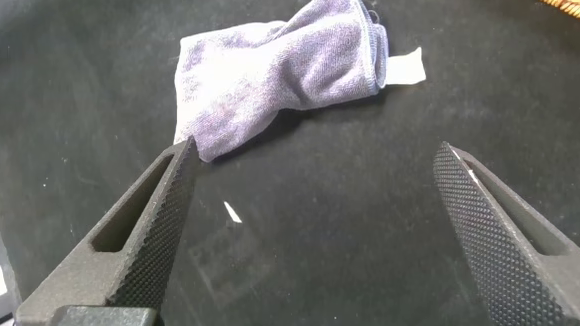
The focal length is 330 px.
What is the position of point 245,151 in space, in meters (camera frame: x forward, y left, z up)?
(0.259, 0.035, 0.009)

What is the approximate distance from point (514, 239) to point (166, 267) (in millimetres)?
92

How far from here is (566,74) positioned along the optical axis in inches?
8.35

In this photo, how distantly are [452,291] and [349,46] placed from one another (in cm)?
17.3

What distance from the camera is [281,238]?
0.226 metres

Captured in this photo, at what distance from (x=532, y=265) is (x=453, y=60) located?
8.02 inches

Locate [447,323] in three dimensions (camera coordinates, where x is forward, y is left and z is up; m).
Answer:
(0.182, -0.090, -0.092)

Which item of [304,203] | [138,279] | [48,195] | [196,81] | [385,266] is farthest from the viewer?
[48,195]

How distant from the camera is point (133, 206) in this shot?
0.091m

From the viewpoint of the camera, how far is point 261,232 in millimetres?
232

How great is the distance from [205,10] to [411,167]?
0.836 feet

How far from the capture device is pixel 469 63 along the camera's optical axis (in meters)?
0.233

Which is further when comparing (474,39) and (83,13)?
(83,13)

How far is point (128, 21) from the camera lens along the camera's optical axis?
1.159ft

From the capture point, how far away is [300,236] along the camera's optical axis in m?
0.223

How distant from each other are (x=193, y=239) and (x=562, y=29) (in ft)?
0.993

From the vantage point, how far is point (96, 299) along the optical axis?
0.215ft

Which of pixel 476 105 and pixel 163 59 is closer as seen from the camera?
pixel 476 105

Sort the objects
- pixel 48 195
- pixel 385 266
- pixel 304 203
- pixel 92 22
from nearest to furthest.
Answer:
pixel 385 266
pixel 304 203
pixel 48 195
pixel 92 22

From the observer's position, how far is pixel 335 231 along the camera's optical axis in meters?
0.218

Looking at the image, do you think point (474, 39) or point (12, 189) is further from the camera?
point (12, 189)

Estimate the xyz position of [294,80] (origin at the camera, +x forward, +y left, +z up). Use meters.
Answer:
(0.236, -0.003, 0.059)

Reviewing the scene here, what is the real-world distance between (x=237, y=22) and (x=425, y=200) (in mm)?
233
